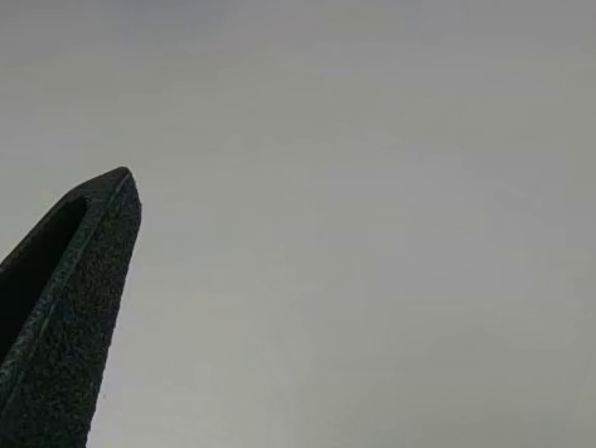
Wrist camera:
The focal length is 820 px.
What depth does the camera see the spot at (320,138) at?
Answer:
roughly 0.358 metres
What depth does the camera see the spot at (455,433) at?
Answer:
roughly 0.239 metres
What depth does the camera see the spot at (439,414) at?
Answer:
roughly 0.244 metres
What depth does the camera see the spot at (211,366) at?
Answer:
roughly 0.270 metres
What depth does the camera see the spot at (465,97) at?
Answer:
roughly 0.369 metres
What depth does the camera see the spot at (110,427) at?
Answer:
roughly 0.258 metres
